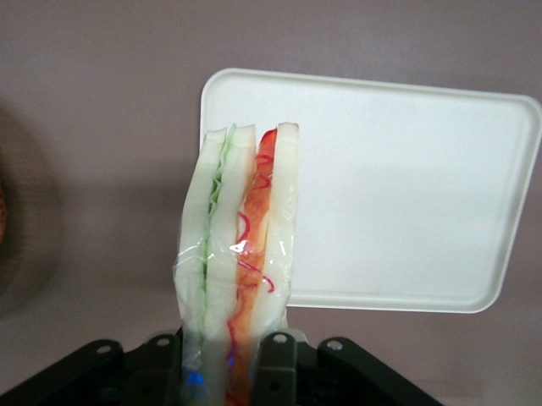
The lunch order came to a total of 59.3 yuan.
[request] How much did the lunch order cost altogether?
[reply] The lunch order cost 59.3 yuan.
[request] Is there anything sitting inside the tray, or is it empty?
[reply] It looks empty
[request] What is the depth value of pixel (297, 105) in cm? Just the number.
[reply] 36.3
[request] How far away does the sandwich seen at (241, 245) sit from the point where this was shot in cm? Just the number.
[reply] 13.4
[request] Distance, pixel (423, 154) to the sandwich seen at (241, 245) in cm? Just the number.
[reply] 32.1
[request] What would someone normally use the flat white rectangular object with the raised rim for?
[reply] It is a tray, normally used for carrying or serving food and other items.
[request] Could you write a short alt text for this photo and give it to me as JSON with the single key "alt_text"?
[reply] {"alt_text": "A black gripper holds a plastic-wrapped sandwich beside a white rectangular tray on a grayish surface."}
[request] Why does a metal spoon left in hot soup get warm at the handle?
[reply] Metal conducts heat well, so warmth travels from the soup up to the handle.
